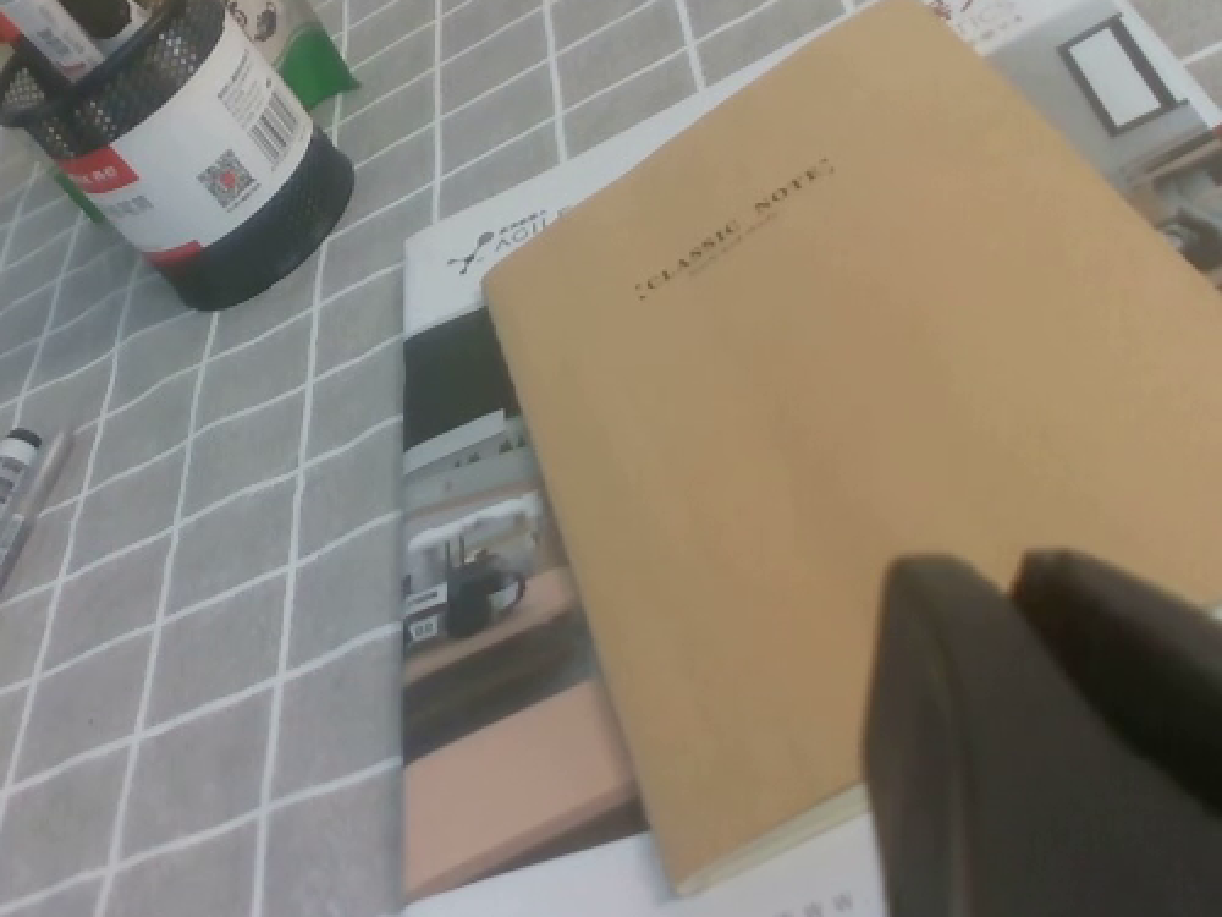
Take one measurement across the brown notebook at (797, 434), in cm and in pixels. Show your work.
Physical size ≈ 14.1 cm
Edge pixels: (568, 554), (1166, 241)
Size in pixels = √((1166 − 568)² + (554 − 241)²) = 675 px
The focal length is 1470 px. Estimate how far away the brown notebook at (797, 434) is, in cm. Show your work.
Depth = focal length × physical size ÷ size in pixels = 1470 × 14.1 ÷ 675 = 30.7 cm
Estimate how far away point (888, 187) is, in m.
0.355
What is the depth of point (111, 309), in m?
0.585
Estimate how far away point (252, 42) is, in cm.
55.0
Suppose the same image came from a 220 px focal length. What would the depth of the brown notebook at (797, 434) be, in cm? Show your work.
Depth = focal length × physical size ÷ size in pixels = 220 × 14.1 ÷ 675 = 4.6 cm
